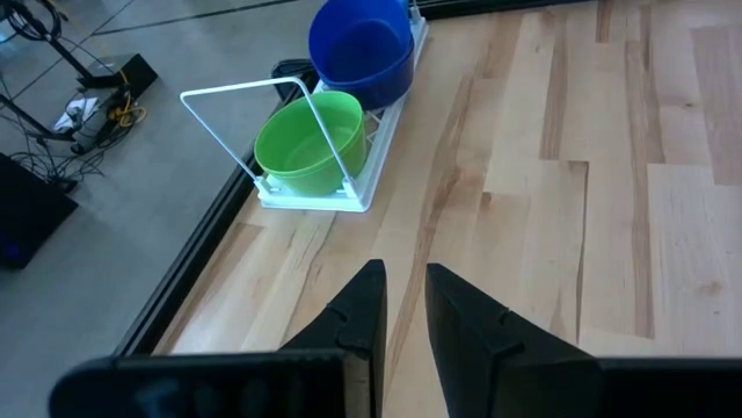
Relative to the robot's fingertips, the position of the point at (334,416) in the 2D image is lower.
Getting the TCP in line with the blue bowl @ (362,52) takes 2.8 cm to the left and 8.4 cm up.
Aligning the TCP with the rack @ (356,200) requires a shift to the left.
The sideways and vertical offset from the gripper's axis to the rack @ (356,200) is 2.9 cm to the left and 6.2 cm down.
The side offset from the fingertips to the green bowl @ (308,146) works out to 8.9 cm to the left.
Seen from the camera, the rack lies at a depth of 37.7 cm.
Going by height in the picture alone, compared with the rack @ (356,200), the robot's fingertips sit lower.
